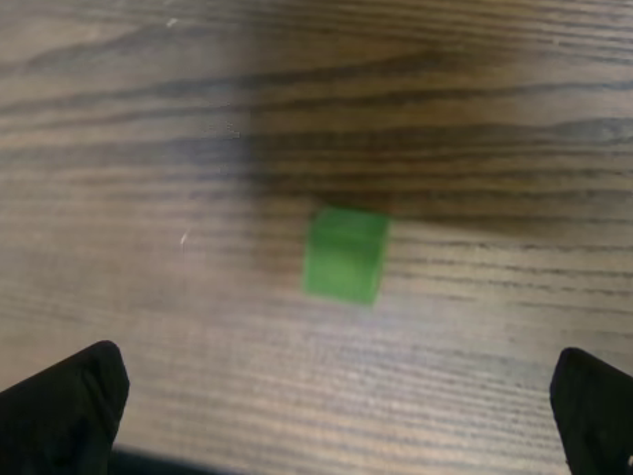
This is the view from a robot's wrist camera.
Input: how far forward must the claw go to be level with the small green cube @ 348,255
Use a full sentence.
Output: Counting only the direction the gripper points, the small green cube @ 348,255 is ahead of the jaw tips by 0.056 m.
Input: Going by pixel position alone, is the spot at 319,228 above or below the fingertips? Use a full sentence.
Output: The spot at 319,228 appears above the fingertips in the image.
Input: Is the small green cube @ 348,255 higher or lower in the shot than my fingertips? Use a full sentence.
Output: In the shot, the small green cube @ 348,255 appears higher than the fingertips.
